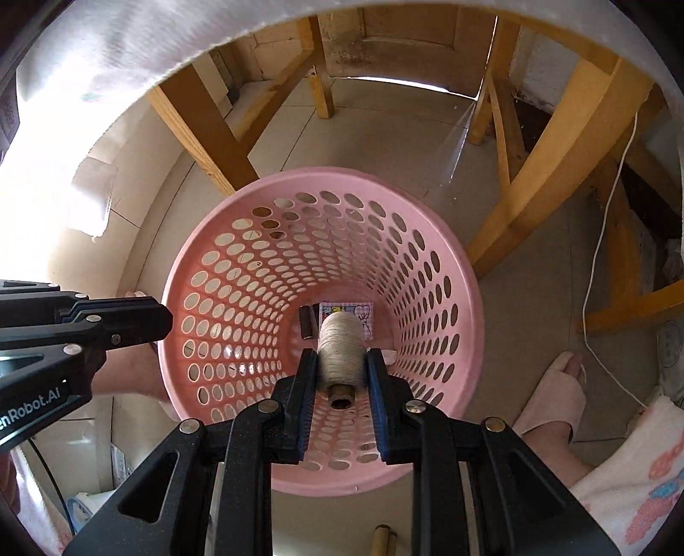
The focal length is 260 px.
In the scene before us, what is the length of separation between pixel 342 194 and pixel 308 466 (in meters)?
0.217

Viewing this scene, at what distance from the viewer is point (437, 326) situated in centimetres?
21.6

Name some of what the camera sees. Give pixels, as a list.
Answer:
- beige thread spool (339,347)
- white cord (600,239)

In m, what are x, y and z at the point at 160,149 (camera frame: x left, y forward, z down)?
(0.410, 0.426, -0.314)

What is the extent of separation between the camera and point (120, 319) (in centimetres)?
8.4

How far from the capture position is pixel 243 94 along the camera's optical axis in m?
0.584

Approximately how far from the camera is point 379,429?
7.4 centimetres

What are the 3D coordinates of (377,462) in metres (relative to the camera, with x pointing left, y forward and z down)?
(-0.024, 0.148, 0.117)

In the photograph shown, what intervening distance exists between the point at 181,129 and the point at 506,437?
1.041 ft

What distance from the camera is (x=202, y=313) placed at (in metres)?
0.222

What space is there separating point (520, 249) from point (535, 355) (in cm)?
18.0

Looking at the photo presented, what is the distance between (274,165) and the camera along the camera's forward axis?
0.488 metres

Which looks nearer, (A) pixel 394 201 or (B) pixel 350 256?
(A) pixel 394 201

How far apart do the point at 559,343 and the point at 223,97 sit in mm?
945

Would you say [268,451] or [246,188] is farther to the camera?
[246,188]

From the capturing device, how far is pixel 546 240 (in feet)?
1.207

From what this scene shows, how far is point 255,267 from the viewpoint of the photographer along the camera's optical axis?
27.7 centimetres

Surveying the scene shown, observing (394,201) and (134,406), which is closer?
(394,201)
